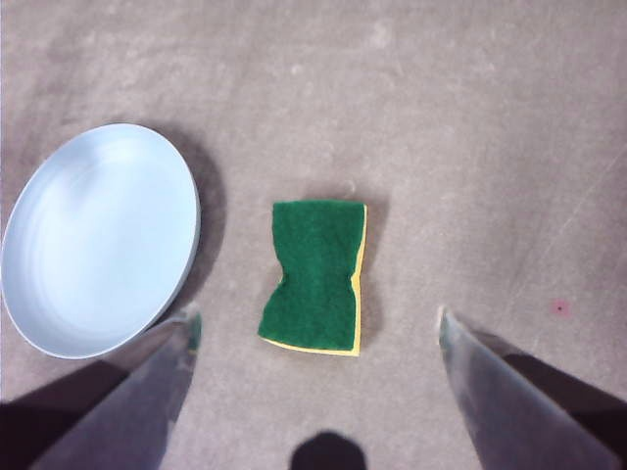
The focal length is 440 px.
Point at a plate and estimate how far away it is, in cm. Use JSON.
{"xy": [99, 249], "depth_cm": 39.1}
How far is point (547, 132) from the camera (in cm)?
30.5
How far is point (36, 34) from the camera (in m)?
0.507
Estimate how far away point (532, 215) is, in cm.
29.4
